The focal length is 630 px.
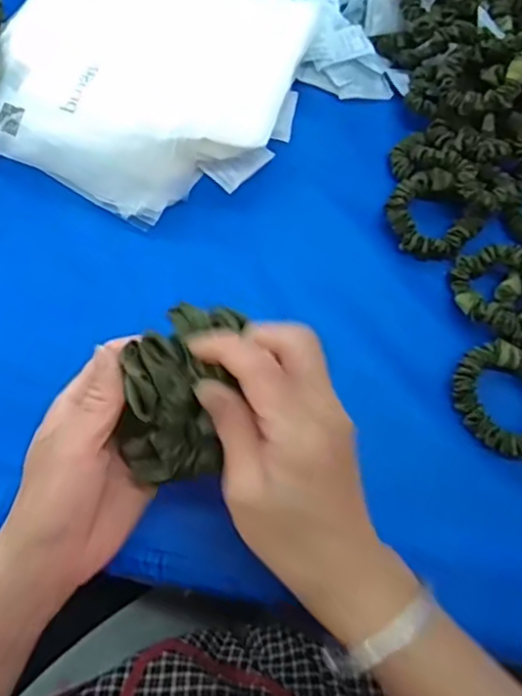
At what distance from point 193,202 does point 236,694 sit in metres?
0.35

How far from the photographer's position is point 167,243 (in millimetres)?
442

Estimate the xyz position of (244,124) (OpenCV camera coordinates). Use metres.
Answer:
(-0.012, -0.156, 0.419)

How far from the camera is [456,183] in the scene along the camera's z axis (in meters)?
0.43

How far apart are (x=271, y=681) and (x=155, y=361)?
12.49 inches

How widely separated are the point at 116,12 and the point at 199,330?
0.30m

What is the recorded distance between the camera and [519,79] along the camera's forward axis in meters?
0.43

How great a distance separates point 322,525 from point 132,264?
0.23m

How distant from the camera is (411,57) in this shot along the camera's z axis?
0.47 metres

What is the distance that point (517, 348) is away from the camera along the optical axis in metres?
0.41

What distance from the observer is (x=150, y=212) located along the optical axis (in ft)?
1.40

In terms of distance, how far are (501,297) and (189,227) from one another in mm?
217

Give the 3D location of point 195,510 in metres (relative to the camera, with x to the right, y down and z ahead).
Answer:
(-0.041, 0.095, 0.396)

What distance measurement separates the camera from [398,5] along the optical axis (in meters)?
0.47

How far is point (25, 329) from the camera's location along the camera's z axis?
1.359 ft

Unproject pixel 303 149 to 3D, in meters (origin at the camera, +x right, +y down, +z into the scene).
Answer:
(0.031, -0.150, 0.457)

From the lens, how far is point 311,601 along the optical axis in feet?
0.99
